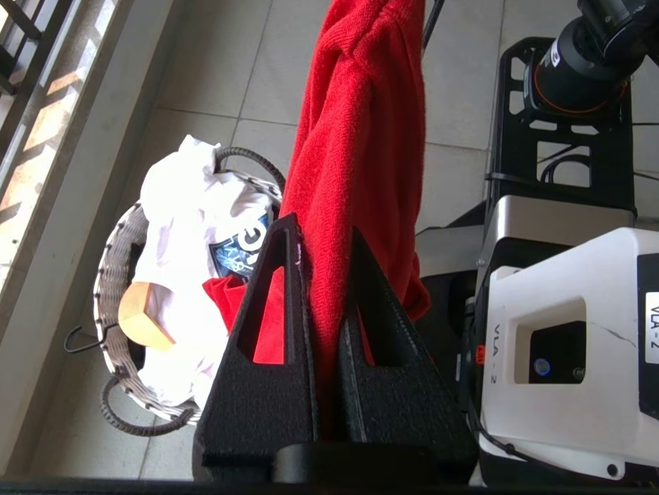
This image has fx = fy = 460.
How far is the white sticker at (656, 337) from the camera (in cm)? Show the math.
True span ≈ 4.1 cm
Opposite edges: (656, 291), (656, 363)
Span in the image = 363 - 291 = 72 px
Depth = focal length · true span / span in the image = 460 · 4.1 / 72 = 26.2 cm
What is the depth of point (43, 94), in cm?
90.6
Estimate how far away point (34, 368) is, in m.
0.922
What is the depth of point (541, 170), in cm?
55.8
